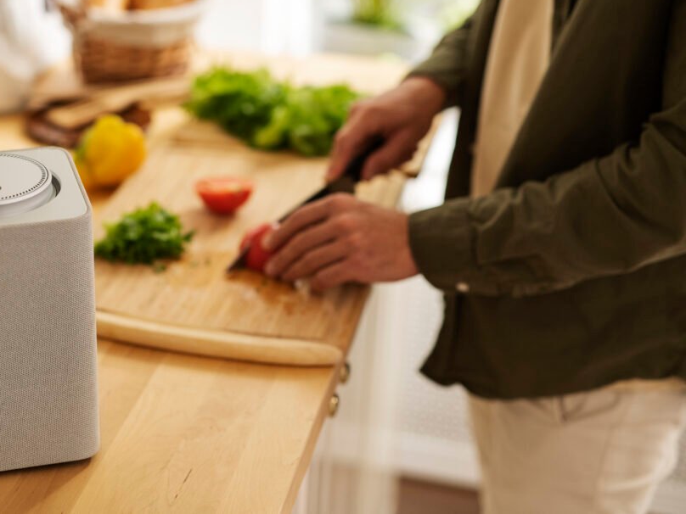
The z-distance from the camera to the point at column 392, row 142 is 1.68 metres.
The z-distance from the camera to the knife @ column 326, row 190 is 1.54 metres.
The z-distance from the camera to the point at column 396, row 251 is 1.45 metres.
